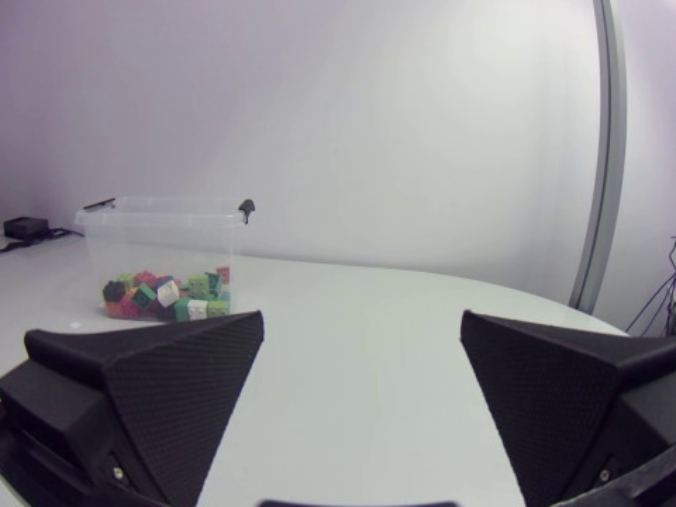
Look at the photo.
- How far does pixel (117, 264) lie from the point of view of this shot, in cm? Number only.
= 43.4
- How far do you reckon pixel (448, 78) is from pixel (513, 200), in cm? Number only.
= 36.6
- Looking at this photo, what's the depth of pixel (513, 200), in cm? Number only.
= 75.5
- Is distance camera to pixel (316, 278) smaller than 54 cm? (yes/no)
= no
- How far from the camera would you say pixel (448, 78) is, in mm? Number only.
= 677
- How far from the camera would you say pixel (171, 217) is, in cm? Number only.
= 38.4
